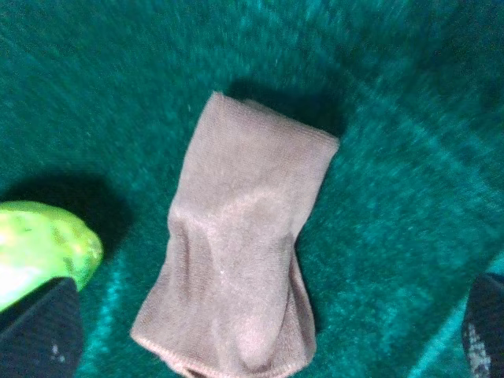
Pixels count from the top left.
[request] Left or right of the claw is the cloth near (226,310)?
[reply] Left.
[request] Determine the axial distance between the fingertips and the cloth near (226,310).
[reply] 4.9 inches.
